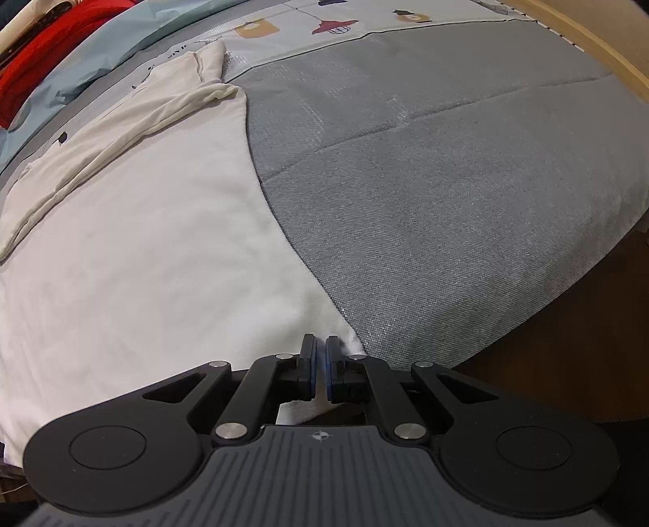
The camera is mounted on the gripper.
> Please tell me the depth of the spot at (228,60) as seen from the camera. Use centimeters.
About 35.5 cm.
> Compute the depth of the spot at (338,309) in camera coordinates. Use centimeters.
About 17.5 cm.
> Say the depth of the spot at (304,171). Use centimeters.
About 22.6 cm.
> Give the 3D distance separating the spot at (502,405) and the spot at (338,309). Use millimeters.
About 121 mm.
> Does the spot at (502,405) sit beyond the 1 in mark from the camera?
Yes.
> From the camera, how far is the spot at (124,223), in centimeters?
About 23.8 cm.
